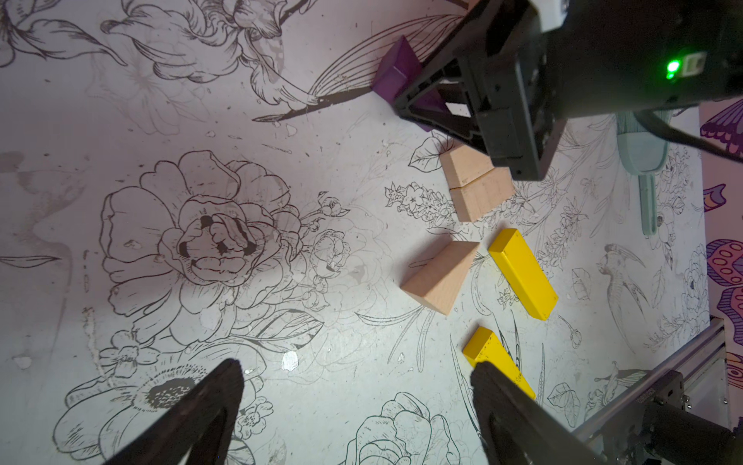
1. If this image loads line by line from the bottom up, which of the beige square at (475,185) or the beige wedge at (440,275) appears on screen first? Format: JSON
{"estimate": "the beige wedge"}
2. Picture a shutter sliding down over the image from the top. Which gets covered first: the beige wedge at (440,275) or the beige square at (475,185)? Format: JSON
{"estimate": "the beige square"}
